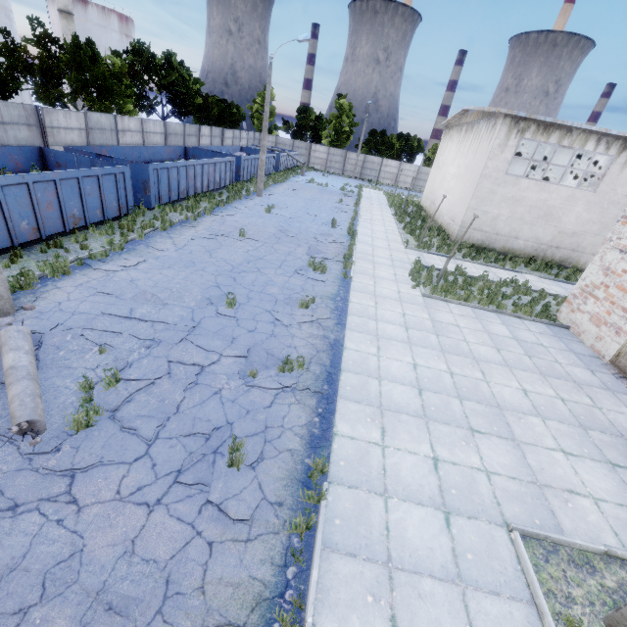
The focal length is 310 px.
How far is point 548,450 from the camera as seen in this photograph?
6.76 metres

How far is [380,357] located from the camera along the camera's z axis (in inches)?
341

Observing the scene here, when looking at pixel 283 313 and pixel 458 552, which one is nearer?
pixel 458 552

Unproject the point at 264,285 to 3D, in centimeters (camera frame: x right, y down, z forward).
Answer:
(-178, -100, 1125)

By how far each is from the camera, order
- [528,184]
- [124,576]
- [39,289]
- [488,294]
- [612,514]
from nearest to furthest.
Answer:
1. [124,576]
2. [612,514]
3. [39,289]
4. [488,294]
5. [528,184]

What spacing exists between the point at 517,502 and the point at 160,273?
1120 centimetres

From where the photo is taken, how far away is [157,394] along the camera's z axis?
242 inches

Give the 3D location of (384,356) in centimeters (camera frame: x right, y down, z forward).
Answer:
(198, 119, 874)

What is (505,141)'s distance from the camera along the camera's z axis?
18969 mm

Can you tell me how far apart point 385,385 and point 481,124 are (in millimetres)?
22926

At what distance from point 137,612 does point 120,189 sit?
1522cm

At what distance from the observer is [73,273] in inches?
379

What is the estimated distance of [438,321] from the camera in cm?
1120

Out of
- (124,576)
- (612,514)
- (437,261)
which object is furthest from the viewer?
(437,261)

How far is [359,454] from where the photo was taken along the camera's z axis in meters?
5.84

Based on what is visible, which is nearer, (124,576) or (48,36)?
(124,576)

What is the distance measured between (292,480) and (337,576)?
142 centimetres

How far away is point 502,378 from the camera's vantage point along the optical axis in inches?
347

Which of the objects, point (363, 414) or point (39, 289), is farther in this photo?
point (39, 289)

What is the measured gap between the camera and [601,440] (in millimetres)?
7328

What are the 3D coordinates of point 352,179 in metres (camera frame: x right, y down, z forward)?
(6.04, -20.87, 48.94)

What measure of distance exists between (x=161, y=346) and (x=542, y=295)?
16540 millimetres

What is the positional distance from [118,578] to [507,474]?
648cm
